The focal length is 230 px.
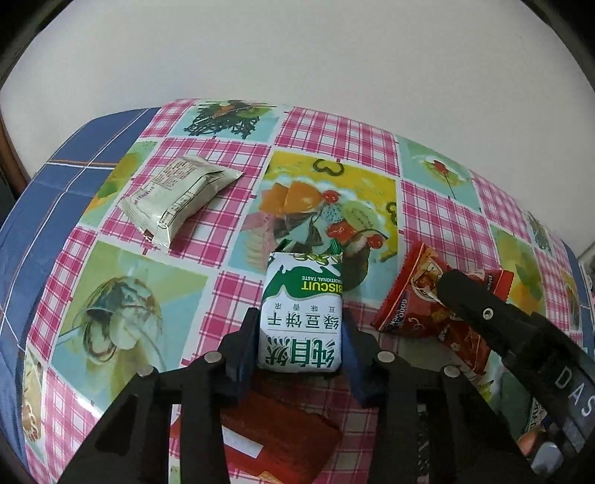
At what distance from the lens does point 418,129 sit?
8.79 inches

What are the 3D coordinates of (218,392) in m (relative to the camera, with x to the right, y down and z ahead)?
(-0.027, 0.046, 0.064)

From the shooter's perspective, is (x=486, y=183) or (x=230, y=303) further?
(x=486, y=183)

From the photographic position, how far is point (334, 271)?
0.119 metres

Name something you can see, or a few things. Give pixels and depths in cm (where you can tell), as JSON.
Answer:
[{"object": "dark red packet", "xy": [283, 439]}, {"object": "pink checked fruit-print cloth", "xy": [335, 138], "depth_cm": 20.7}, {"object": "silver-white packet", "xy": [179, 196], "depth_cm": 14.0}]

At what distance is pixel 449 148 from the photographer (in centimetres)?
22.9

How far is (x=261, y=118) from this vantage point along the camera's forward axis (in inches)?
8.29

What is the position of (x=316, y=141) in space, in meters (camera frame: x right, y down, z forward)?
(0.019, -0.110, 0.202)

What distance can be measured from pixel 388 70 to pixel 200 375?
0.995 ft

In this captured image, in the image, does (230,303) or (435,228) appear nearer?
(230,303)

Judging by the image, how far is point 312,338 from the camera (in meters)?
0.103

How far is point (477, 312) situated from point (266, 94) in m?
0.295

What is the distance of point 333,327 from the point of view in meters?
0.105

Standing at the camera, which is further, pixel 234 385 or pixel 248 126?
pixel 248 126

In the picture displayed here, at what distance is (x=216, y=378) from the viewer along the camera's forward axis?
0.230ft

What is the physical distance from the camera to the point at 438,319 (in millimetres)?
108

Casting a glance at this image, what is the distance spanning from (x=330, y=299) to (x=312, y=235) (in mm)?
59

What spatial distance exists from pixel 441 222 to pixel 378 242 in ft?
0.254
